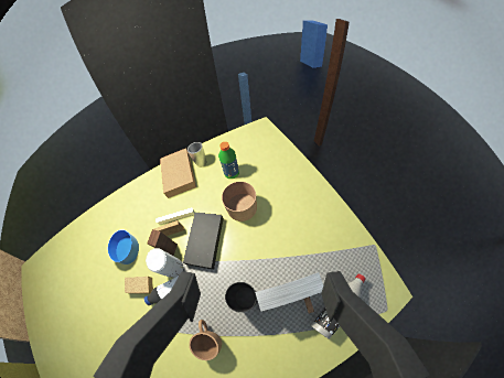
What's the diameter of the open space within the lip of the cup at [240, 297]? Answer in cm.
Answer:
7.0
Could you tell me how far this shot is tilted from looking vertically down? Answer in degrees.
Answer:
32
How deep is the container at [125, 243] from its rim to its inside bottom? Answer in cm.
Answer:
4.7
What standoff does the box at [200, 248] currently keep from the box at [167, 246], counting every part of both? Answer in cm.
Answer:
4.8
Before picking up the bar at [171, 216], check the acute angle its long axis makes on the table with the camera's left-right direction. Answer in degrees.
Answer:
16
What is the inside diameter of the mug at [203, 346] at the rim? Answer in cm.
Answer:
7.1
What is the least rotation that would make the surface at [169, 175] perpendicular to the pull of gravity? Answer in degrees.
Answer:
0
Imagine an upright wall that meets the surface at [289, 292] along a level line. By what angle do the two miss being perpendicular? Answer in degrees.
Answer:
0
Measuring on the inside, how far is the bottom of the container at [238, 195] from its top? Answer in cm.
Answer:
7.2
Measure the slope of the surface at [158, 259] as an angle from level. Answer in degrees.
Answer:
2
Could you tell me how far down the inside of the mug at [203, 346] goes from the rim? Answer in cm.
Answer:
6.3
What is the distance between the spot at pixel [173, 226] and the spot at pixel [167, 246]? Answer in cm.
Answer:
6.9
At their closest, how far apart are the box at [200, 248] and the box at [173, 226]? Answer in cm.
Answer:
3.5
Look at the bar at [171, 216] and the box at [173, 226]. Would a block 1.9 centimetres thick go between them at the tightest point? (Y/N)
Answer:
Y
